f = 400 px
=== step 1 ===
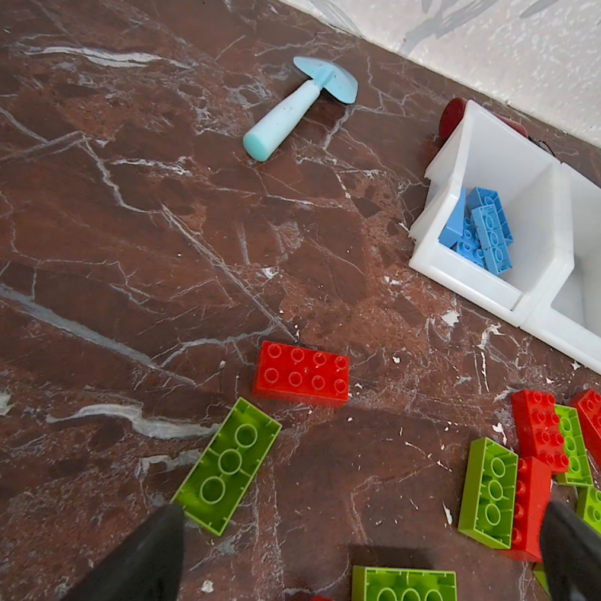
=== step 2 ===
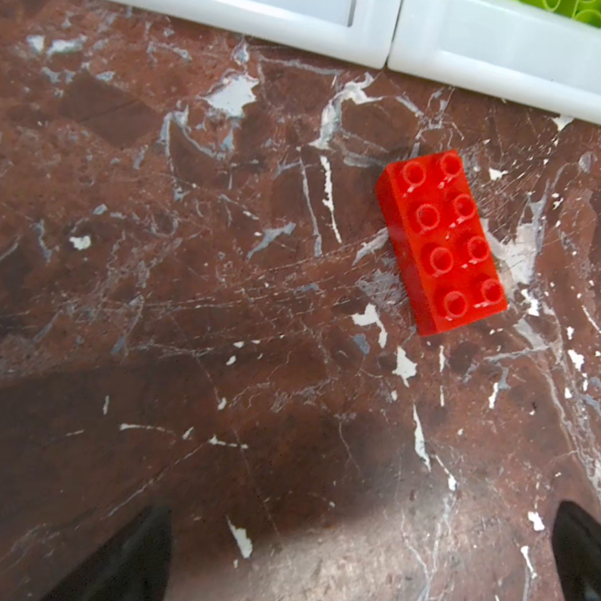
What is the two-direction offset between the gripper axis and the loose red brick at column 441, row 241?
3.3 centimeters right / 3.8 centimeters up
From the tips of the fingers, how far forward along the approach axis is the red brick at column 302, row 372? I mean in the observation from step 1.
16.3 centimeters
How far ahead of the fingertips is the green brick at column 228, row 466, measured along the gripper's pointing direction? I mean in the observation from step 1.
10.7 centimeters
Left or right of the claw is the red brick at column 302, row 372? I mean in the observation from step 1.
left
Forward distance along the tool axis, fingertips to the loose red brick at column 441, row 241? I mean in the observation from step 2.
8.5 centimeters
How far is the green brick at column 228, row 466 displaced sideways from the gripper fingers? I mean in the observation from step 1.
7.5 centimeters left
